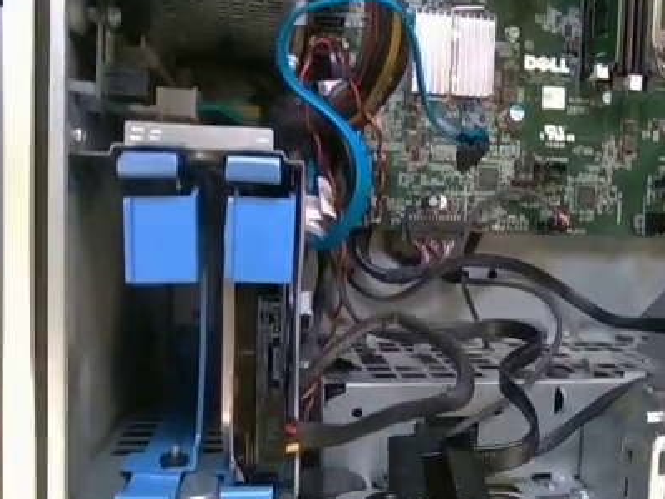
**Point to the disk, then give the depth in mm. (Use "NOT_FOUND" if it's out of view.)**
263,350, 214 millimetres

